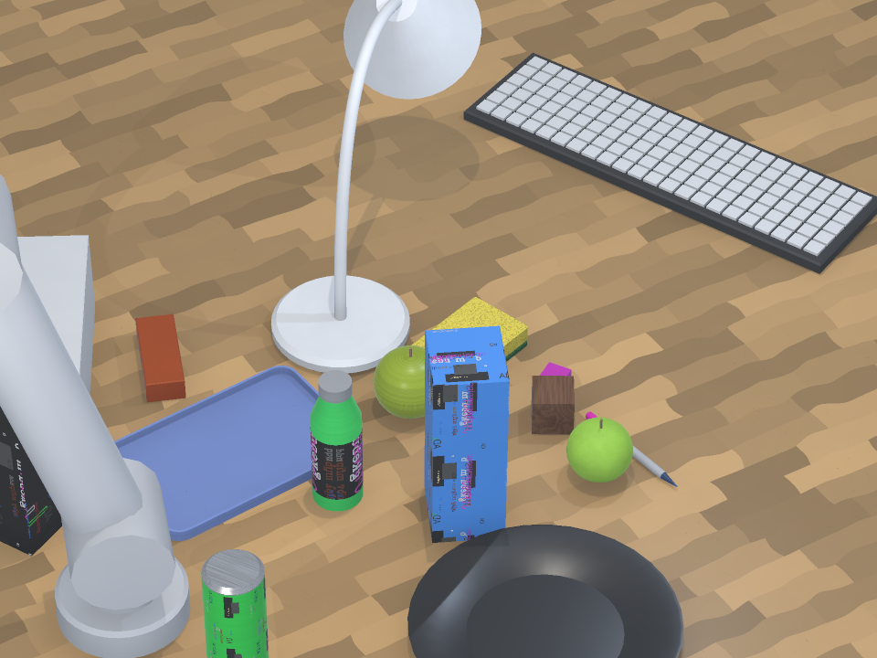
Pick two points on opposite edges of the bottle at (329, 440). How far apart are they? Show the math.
True size: about 4.6 cm
Endpoints: (310, 441), (361, 440)
Apparent size = sqrt((361 - 310)^2 + (441 - 440)^2) = 51 px
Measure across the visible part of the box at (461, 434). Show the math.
True size: about 7.4 cm
Endpoints: (425, 434), (507, 434)
Apparent size = 507 - 425 = 82 px
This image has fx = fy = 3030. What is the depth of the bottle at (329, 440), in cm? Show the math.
Distance from the camera = focal length * true size / apparent size = 3030 * 4.6 / 51 = 273.3 cm
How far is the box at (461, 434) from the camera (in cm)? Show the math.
Distance from the camera = focal length * true size / apparent size = 3030 * 7.4 / 82 = 273.4 cm
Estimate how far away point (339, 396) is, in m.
2.69
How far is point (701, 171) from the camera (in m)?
3.12
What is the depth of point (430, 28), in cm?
293.8
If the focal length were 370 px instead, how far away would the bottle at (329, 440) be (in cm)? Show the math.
Distance from the camera = focal length * true size / apparent size = 370 * 4.6 / 51 = 33.4 cm
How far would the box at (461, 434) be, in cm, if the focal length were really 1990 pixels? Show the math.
Distance from the camera = focal length * true size / apparent size = 1990 * 7.4 / 82 = 179.6 cm
